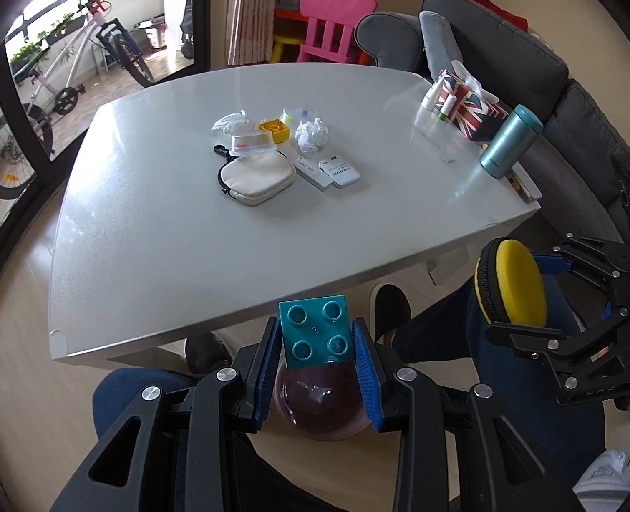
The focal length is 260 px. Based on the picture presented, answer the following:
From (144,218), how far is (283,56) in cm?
153.4

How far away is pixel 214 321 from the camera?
0.739 feet

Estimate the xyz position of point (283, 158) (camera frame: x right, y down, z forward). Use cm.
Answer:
(-3.9, -11.8, 29.5)

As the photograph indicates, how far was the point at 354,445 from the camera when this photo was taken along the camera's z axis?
0.54 m

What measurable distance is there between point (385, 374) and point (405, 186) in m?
0.31

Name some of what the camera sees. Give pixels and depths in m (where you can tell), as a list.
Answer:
- yellow brick [275,131]: 0.319 m
- flag tissue box [467,105]: 0.419 m
- dark round bin [321,402]
- beige pouch [257,178]: 0.276 m
- tissue wad [311,134]: 0.307 m
- teal flask [511,141]: 0.331 m

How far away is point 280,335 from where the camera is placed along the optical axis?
4.37 inches

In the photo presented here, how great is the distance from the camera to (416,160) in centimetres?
37.1

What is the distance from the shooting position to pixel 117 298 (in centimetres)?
20.5

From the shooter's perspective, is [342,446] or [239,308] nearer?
[239,308]

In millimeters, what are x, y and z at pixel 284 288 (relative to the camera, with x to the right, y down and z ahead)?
(-29, 31, 241)

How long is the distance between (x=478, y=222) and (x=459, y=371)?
1.945 feet

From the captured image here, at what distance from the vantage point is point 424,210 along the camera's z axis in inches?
12.61

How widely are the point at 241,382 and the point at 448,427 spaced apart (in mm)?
71

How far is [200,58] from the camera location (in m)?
1.09

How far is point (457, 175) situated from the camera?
37.8cm

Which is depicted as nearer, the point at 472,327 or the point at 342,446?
the point at 472,327
